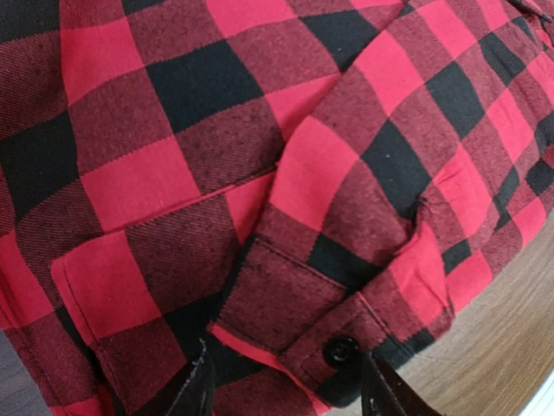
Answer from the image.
Query: Checking: how far is the spot at [49, 178] from my camera right now in centimeters?
Result: about 8.9 cm
Query: Verify: the spot at [402, 145] has smaller depth from the camera than the spot at [426, 346]. Yes or no?
Result: no
Query: Along the viewing direction, how far away is the buttoned cuff at [346, 347] in centimeters?
Result: about 9.5 cm
Query: What's the distance from my viewpoint to the spot at [143, 217] in centimeters?
Result: about 9.8 cm
Query: If I'm looking through this camera, how far away is the spot at [229, 243] in centimeters?
Result: about 10.8 cm
Query: What depth does the camera see the spot at [171, 259] at in centimeters?
Result: about 10.0 cm
